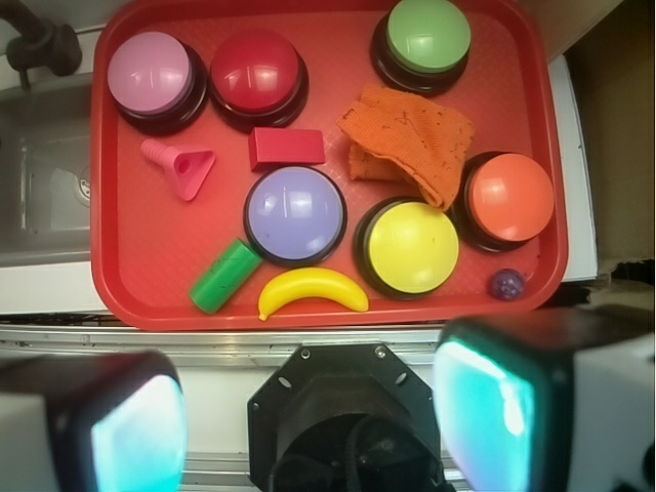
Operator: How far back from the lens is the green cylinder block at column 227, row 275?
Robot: 26.1 centimeters.
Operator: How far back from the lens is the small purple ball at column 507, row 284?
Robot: 28.1 centimeters.
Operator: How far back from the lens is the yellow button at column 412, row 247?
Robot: 25.7 centimeters.
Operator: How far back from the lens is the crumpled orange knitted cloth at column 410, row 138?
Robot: 25.7 centimeters.
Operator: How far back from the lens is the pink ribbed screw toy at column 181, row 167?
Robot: 27.1 centimeters.
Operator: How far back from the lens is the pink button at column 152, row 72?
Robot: 26.2 centimeters.
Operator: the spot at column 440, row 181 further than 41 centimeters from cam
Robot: No.
